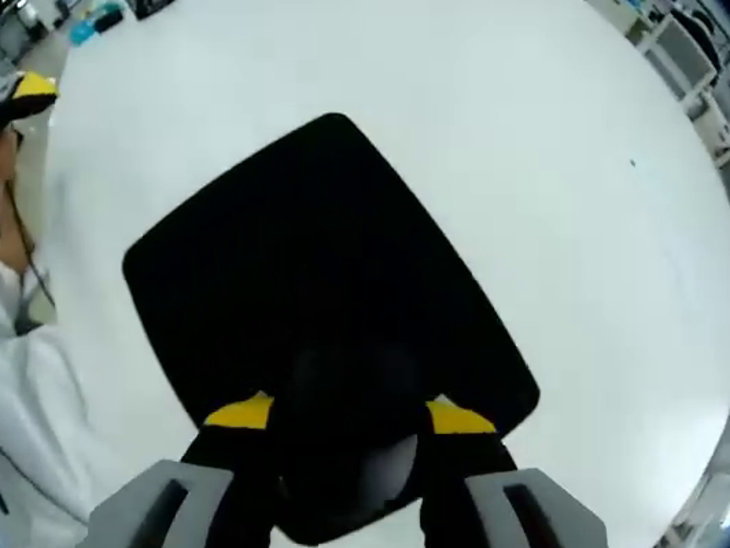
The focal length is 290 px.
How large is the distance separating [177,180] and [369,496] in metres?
0.234

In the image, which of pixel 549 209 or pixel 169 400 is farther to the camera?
pixel 549 209

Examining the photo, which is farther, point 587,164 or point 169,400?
point 587,164

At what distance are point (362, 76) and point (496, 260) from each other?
0.181 m

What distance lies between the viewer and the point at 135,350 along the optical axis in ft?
0.521

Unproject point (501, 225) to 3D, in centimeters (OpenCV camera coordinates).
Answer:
(9.6, -3.3, 18.6)

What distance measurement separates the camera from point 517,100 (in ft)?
0.684

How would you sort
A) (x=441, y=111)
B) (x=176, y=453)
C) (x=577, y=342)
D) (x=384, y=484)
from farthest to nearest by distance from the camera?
(x=441, y=111), (x=577, y=342), (x=176, y=453), (x=384, y=484)

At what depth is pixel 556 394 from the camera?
168 millimetres

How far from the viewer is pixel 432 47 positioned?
0.215m

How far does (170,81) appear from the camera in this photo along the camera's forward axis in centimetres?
19.8

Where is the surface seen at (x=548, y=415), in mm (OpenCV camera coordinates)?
(136, 105, 165)

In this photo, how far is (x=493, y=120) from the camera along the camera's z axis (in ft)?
0.662

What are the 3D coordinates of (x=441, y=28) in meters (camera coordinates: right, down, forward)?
(0.085, -0.265, 0.223)

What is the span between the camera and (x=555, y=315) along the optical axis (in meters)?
0.178

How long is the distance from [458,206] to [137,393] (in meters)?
0.270

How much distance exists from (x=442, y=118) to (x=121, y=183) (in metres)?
0.278

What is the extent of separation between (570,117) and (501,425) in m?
0.293

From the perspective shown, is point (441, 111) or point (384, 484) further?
point (441, 111)

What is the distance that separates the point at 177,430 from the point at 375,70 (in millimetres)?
322

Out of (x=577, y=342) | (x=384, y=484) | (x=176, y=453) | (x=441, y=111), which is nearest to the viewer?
(x=384, y=484)

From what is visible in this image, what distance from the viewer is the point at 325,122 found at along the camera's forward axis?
19.2 cm

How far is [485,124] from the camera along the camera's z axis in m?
0.200
